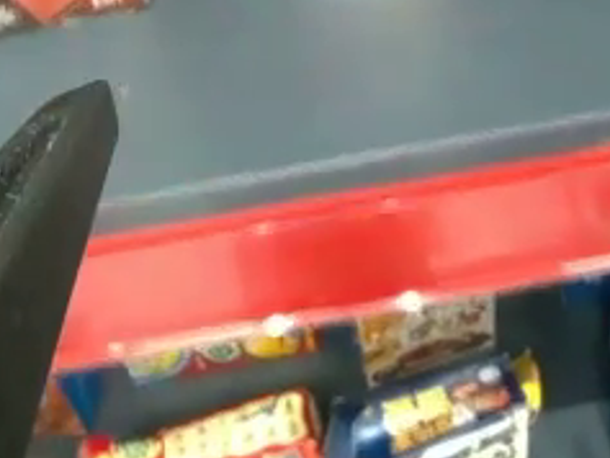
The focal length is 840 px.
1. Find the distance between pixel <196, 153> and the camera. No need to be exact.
Roughly 25 centimeters.
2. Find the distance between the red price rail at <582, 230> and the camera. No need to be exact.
Roughly 24 centimeters.
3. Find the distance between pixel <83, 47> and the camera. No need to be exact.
Roughly 29 centimeters.
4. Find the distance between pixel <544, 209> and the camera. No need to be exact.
Roughly 24 centimeters.
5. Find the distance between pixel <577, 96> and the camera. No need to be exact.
Roughly 25 centimeters.
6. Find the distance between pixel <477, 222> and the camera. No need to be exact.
Roughly 24 centimeters.
